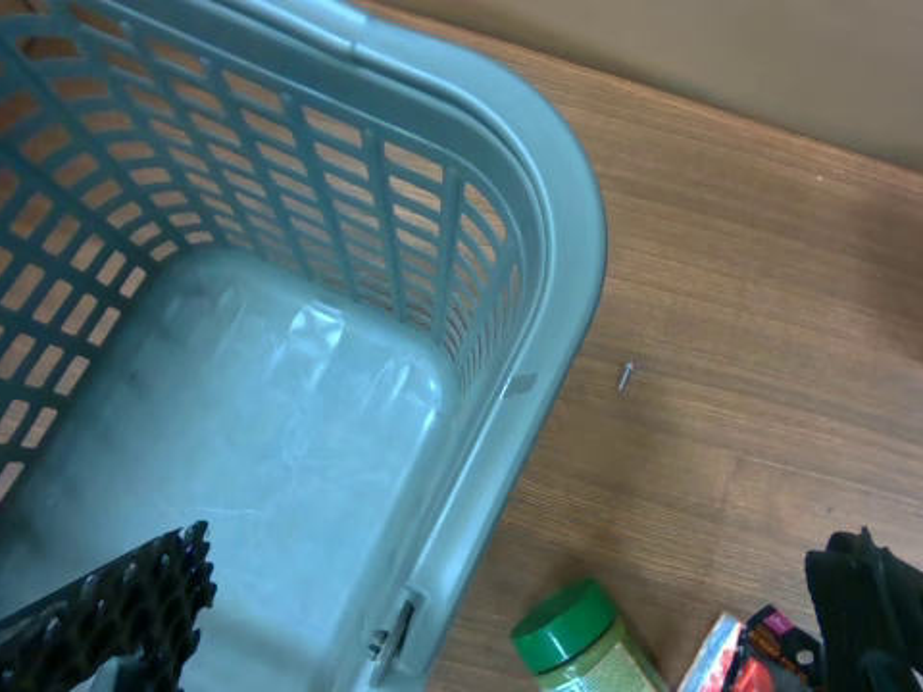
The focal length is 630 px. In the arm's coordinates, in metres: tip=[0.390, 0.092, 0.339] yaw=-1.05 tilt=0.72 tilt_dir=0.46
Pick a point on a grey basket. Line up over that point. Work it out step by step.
Grey basket: at (129, 135)
Going straight down, the gripper lands at: (489, 544)
Offset right in the image ≈ -0.185 m
Offset up in the image ≈ 0.195 m
Image right, in the arm's axes = (cos(yaw), sin(yaw)) = (cos(-1.05), sin(-1.05)) = (0.498, -0.867)
Image up, in the arm's axes = (-sin(yaw), cos(yaw)) = (0.867, 0.498)
Move = offset right * image right + offset up * image up = -0.185 * (0.498, -0.867) + 0.195 * (0.867, 0.498) = (0.077, 0.258) m
New position = tip + move = (0.390, 0.092) + (0.077, 0.258) = (0.467, 0.350) m
Length of the move = sqrt(0.077^2 + 0.258^2) = 0.269 m
Lined up before moving (within 0.02 m)? 0.269 >= 0.02, so no
